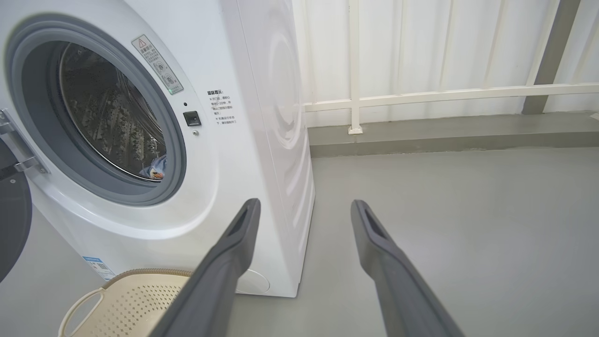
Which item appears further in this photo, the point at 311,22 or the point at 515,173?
the point at 311,22

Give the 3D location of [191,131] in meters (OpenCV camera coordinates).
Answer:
(-0.163, -0.053, 0.345)

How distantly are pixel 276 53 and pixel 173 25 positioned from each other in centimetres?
19.1

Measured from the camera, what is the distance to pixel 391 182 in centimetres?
83.8

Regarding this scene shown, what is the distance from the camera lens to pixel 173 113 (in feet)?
1.097

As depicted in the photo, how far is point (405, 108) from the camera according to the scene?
1.096m

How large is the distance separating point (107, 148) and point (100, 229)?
0.187 metres

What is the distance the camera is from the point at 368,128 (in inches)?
43.89

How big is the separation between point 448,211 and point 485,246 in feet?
0.454

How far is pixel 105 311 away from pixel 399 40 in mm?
1252

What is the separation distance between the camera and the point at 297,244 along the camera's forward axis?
1.740ft

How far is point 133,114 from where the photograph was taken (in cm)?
64.0

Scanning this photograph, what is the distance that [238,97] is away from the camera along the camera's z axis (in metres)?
0.288

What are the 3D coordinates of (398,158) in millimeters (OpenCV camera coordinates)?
(421, -36, 964)

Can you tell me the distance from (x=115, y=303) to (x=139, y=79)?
49.3cm

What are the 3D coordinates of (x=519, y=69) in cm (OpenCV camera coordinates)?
(90.1, -40.2, 89.9)

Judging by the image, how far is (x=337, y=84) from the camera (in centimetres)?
103.2

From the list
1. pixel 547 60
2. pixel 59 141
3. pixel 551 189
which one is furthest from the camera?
pixel 547 60

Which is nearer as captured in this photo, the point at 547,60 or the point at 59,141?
the point at 59,141

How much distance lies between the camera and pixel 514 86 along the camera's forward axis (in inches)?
36.29

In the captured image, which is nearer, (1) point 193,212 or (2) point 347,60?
(1) point 193,212

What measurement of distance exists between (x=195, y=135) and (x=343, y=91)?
83.6 cm

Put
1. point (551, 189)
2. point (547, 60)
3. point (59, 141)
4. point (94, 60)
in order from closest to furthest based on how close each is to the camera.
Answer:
point (59, 141) → point (94, 60) → point (551, 189) → point (547, 60)
